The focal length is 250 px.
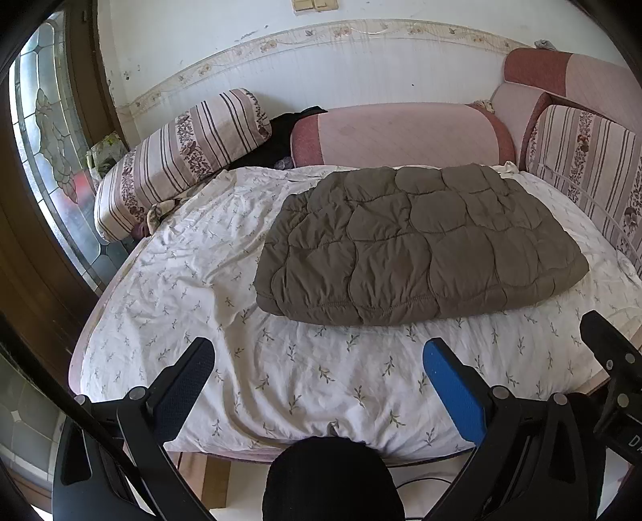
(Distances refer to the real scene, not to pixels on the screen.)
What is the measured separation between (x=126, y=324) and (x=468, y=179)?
0.727 metres

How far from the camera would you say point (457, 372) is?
7.7cm

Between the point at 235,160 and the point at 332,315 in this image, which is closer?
the point at 332,315

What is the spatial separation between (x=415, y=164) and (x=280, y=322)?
64.5 cm

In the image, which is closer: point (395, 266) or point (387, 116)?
point (395, 266)

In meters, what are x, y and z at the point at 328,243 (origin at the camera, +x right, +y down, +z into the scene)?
(0.013, -0.034, 0.346)

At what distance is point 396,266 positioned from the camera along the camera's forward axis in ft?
0.947

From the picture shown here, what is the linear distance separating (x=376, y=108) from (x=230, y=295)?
31.38 inches

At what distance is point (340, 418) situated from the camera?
0.238 m

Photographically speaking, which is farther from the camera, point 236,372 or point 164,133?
point 164,133

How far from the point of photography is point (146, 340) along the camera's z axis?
34.7cm

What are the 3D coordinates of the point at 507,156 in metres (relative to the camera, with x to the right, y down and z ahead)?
(0.684, -0.404, 0.634)

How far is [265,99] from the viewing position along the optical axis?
33.58 inches

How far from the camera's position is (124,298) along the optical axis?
1.475 feet

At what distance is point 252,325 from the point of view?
1.163 feet

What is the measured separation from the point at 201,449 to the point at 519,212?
2.010ft

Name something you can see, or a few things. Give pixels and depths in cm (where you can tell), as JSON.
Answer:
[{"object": "pink bolster", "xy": [401, 132], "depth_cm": 67.2}, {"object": "brown quilted garment", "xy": [417, 244], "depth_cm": 30.6}, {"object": "glass door", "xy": [52, 132]}]

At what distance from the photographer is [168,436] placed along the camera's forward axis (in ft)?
0.193
